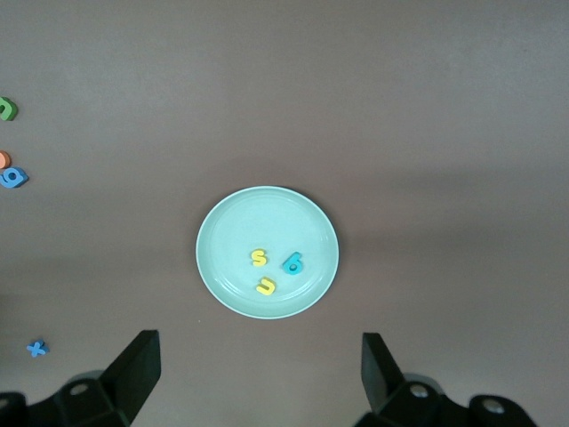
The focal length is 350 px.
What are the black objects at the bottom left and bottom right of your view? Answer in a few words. Your gripper fingers
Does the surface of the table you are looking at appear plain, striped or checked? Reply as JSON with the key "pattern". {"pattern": "plain"}
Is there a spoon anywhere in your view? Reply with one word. No
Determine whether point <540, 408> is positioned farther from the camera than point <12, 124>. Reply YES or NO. YES
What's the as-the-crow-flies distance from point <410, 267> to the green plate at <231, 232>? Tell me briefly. The real-world distance between point <410, 267> and the green plate at <231, 232> is approximately 265 mm.
